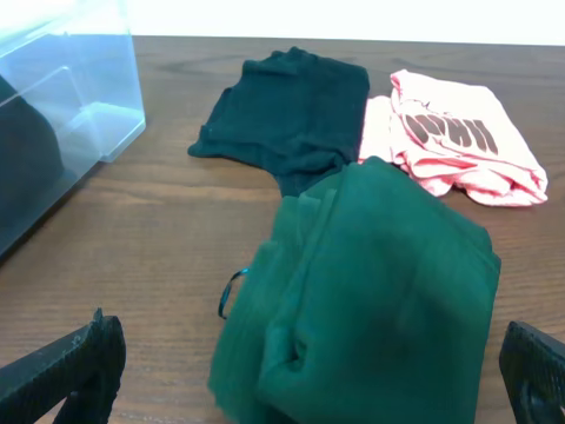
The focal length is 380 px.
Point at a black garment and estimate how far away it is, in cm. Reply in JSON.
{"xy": [283, 125], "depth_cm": 36.5}
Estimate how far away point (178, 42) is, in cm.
53.7
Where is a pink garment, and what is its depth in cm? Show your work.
Position in the image: (439, 130)
Opposite edges: (365, 121), (532, 155)
Apparent span = √((532 − 365)² + (155 − 121)²) = 170 px
Real span ≈ 15.5 cm
Depth = focal length × real span ÷ apparent span = 380 × 15.5 ÷ 170 = 34.6 cm
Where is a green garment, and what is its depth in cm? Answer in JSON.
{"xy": [351, 346], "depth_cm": 16.9}
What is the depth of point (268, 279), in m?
0.193
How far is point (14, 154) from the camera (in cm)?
23.5
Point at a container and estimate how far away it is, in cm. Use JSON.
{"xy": [41, 116], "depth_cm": 24.9}
